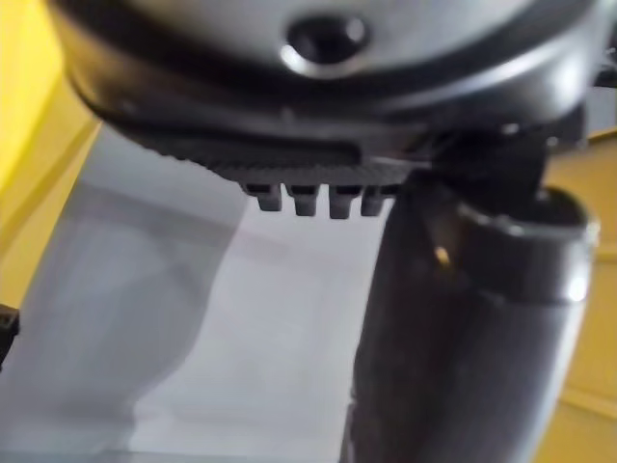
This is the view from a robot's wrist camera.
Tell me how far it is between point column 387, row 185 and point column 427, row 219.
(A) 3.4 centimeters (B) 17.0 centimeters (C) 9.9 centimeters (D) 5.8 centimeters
(A)
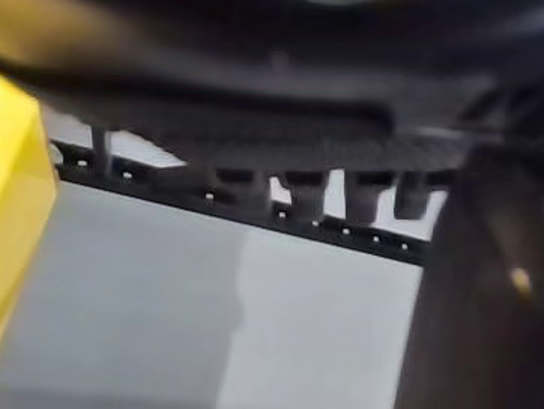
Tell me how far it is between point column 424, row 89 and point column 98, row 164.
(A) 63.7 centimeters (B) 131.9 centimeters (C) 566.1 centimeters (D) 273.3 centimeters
(A)
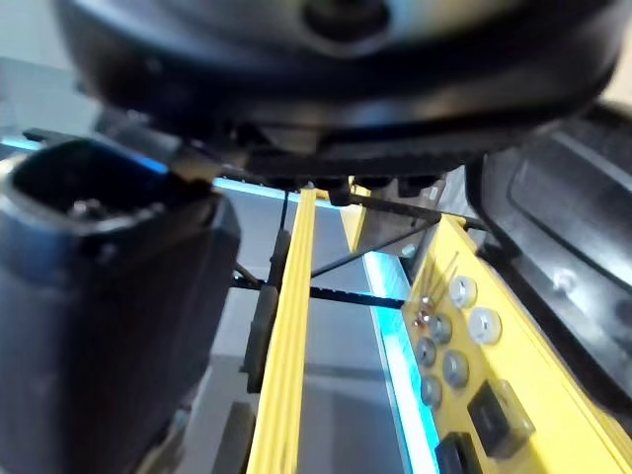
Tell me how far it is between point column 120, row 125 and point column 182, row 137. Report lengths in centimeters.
1.0 centimeters
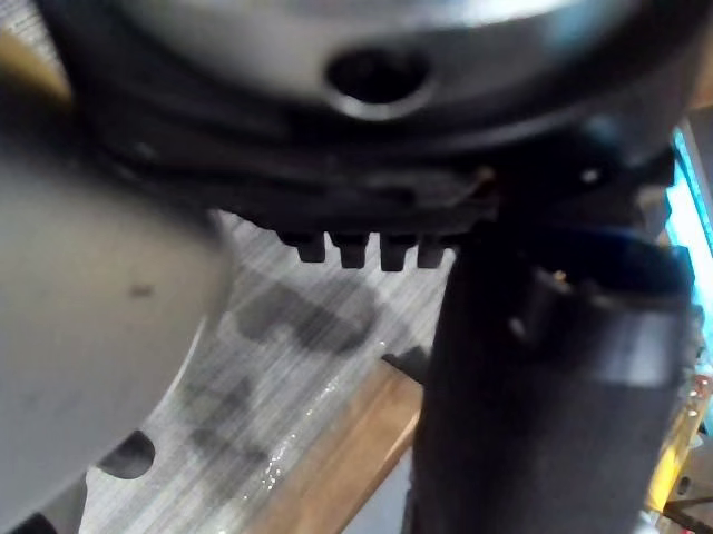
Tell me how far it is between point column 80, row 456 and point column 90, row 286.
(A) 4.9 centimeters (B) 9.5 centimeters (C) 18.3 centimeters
(A)
